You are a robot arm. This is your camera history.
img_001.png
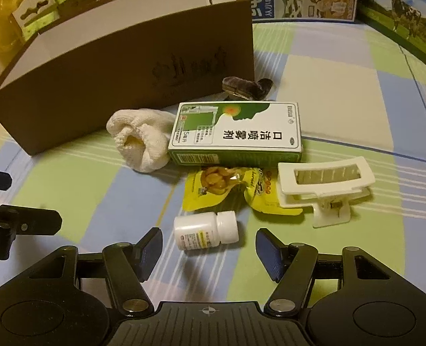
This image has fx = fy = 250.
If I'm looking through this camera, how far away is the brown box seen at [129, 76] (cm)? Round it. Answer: 26 centimetres
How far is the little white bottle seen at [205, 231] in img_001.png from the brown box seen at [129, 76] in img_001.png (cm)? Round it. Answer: 19 centimetres
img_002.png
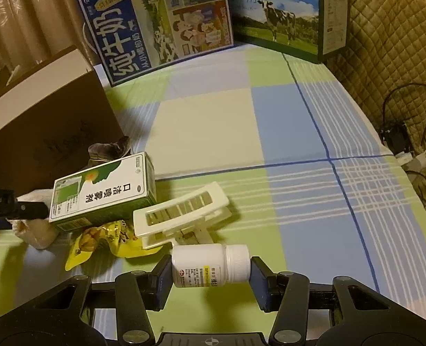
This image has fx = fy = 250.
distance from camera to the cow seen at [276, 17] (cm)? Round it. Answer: 43 centimetres
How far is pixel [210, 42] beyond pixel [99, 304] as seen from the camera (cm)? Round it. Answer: 42 centimetres
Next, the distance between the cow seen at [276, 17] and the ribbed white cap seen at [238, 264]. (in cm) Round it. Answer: 48 centimetres
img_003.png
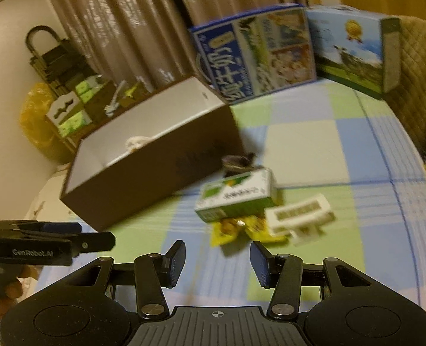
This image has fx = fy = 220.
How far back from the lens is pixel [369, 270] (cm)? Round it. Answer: 20 centimetres
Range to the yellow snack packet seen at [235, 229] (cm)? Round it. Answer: 29 centimetres
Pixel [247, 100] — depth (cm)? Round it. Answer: 57 centimetres
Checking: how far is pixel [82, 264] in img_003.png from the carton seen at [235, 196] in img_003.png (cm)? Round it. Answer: 34 centimetres
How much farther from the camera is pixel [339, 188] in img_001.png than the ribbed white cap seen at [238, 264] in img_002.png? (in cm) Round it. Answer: 5 centimetres
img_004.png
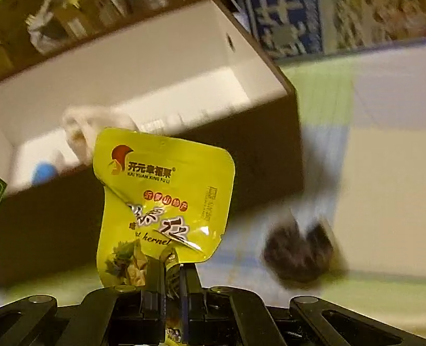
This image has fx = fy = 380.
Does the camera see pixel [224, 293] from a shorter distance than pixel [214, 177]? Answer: Yep
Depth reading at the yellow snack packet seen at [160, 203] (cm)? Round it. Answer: 16 centimetres
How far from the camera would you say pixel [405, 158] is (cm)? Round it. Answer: 36 centimetres
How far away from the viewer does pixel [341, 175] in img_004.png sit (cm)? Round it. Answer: 37 centimetres
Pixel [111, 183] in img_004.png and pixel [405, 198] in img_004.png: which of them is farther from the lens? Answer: Pixel [405, 198] in img_004.png
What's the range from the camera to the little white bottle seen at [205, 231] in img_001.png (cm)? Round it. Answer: 18 centimetres
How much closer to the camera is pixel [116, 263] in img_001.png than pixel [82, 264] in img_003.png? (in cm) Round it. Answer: 29 centimetres
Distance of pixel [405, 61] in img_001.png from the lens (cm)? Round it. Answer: 32 centimetres
